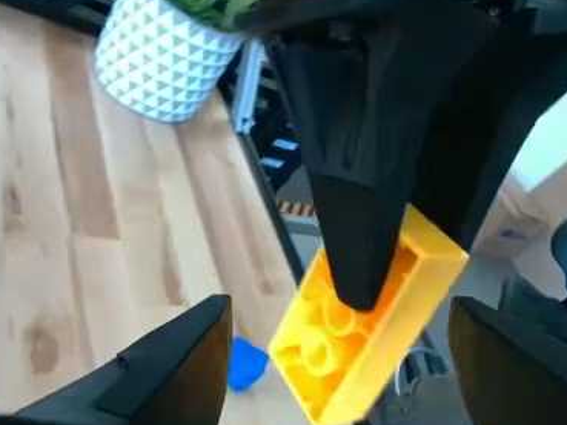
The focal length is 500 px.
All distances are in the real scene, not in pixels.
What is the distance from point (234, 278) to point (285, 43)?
355 mm

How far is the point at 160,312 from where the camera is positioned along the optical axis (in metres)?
0.394

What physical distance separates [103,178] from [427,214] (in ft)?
1.206

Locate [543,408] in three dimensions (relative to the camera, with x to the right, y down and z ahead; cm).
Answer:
(3.8, 2.9, 7.0)

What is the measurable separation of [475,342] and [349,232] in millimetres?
47

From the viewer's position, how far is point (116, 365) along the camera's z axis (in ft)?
0.239

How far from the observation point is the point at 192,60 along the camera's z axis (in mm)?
513

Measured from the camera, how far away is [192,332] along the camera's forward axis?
0.279 feet

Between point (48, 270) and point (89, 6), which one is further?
point (89, 6)

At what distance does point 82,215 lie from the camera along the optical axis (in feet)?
1.361

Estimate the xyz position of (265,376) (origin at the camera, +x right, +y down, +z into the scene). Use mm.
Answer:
(-15, 137, 409)

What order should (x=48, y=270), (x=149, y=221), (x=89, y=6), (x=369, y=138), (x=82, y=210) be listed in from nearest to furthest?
(x=369, y=138) < (x=48, y=270) < (x=82, y=210) < (x=149, y=221) < (x=89, y=6)

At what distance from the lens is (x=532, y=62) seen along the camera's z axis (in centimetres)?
13.0

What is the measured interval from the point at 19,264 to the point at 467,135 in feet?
1.066

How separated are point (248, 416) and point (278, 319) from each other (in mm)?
105

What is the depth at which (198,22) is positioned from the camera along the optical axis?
48.8cm

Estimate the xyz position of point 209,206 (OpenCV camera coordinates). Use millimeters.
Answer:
(-74, -6, 513)

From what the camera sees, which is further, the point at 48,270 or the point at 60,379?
the point at 48,270

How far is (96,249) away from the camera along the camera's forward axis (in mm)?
399

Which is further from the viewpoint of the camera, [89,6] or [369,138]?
[89,6]

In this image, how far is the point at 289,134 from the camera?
31.84 inches

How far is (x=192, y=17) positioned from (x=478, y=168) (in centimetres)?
42.1

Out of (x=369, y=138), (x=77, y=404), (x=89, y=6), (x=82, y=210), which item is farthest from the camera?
(x=89, y=6)
